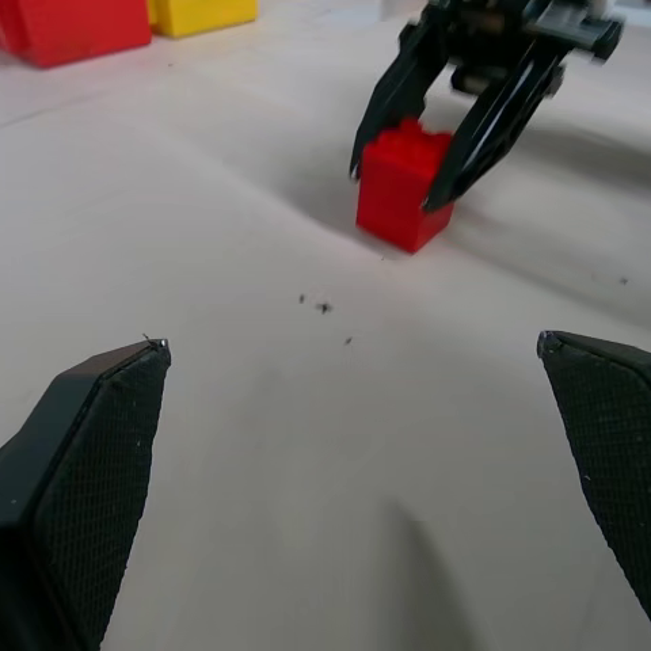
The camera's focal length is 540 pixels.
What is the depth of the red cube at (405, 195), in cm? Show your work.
Actual size: about 5.1 cm
Edge pixels: (401, 249), (412, 119)
Apparent size = sqrt((412 - 401)^2 + (249 - 119)^2) = 130 px
Distance from the camera = focal length * actual size / apparent size = 540 * 5.1 / 130 = 21.2 cm
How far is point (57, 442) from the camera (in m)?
0.064
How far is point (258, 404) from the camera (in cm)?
15.7
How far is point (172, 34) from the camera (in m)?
0.415
